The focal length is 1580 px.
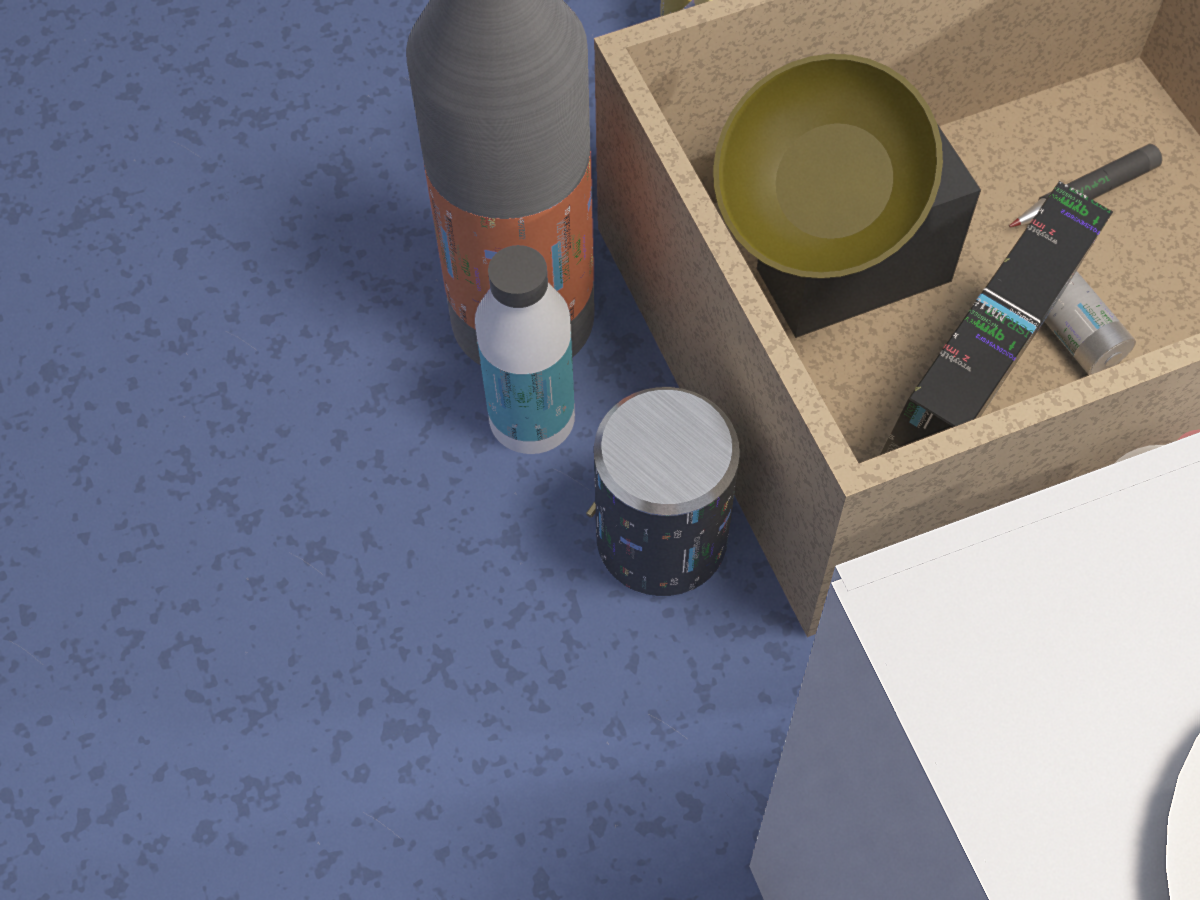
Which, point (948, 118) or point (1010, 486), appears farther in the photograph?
point (948, 118)

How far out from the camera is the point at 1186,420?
814 millimetres

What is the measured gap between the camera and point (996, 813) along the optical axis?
0.459 m

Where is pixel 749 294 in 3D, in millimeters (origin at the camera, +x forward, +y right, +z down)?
(771, 73, -76)

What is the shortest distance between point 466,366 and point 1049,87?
17.04 inches

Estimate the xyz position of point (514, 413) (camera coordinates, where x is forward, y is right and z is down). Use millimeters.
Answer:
(884, -48, -20)

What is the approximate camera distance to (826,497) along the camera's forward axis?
74.6cm

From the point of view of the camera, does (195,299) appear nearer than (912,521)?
No

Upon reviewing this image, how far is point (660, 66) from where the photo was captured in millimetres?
872

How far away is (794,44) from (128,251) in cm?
43.1

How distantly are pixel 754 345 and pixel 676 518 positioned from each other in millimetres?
95

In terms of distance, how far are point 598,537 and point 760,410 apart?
0.127m

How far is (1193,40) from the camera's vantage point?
0.998 meters

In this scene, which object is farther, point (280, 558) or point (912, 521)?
point (280, 558)

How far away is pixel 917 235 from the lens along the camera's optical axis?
0.909m

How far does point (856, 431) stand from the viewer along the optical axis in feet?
3.034

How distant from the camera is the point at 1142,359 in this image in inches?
29.55
